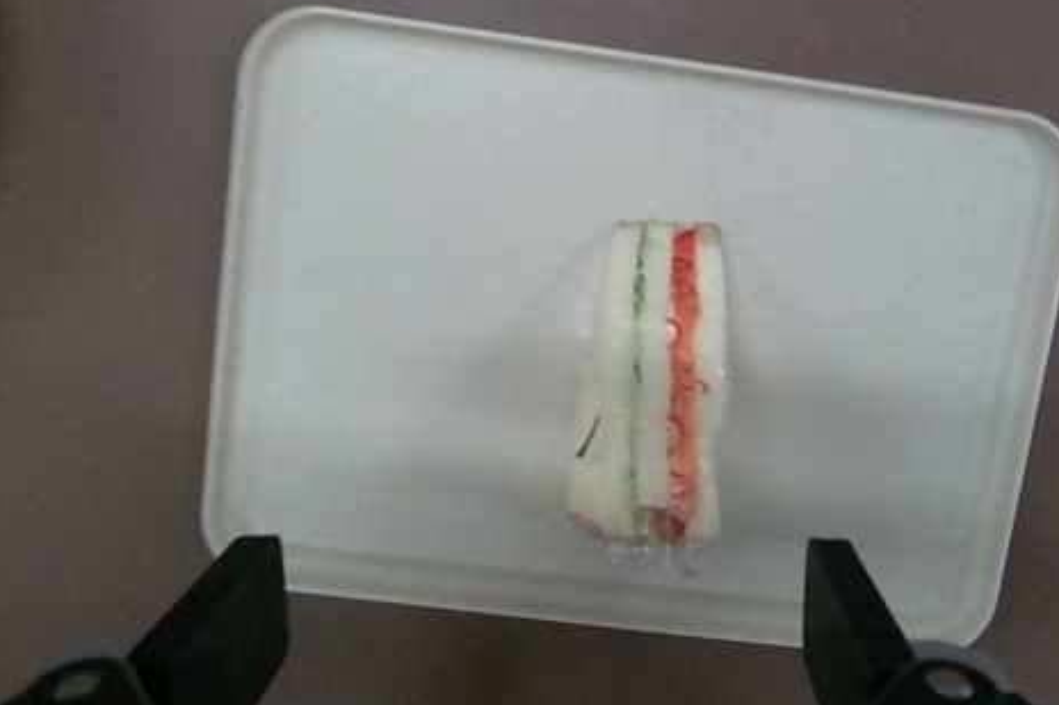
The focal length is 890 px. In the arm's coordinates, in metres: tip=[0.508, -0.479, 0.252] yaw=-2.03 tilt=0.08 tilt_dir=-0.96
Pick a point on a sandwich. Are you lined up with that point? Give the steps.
Sandwich: at (653, 393)
Spot straight below the gripper: (568, 329)
Offset right in the picture ≈ 0.037 m
Offset up in the picture ≈ -0.024 m
Picture right, in the arm's axes = (cos(yaw), sin(yaw)) = (cos(-2.03), sin(-2.03)) = (-0.443, -0.896)
Picture up, in the arm's axes = (-sin(yaw), cos(yaw)) = (0.896, -0.443)
Move = offset right * picture right + offset up * picture up = 0.037 * (-0.443, -0.896) + (-0.024) * (0.896, -0.443) = (-0.038, -0.023) m
Goal = tip + move = (0.508, -0.479) + (-0.038, -0.023) = (0.470, -0.502) m
Length of the move = sqrt((-0.038)^2 + (-0.023)^2) = 0.044 m
Lined up (within 0.02 m)? 0.044 >= 0.02, so no
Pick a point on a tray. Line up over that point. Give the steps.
Tray: at (407, 279)
Spot straight below the gripper: (568, 329)
Offset right in the picture ≈ -0.072 m
Offset up in the picture ≈ 0.024 m
Picture right, in the arm's axes = (cos(yaw), sin(yaw)) = (cos(-2.03), sin(-2.03)) = (-0.443, -0.896)
Picture up, in the arm's axes = (-sin(yaw), cos(yaw)) = (0.896, -0.443)
Move = offset right * picture right + offset up * picture up = -0.072 * (-0.443, -0.896) + 0.024 * (0.896, -0.443) = (0.053, 0.054) m
Goal = tip + move = (0.508, -0.479) + (0.053, 0.054) = (0.561, -0.425) m
Length of the move = sqrt(0.053^2 + 0.054^2) = 0.076 m
Already lined up (within 0.02 m)? 0.076 >= 0.02, so no
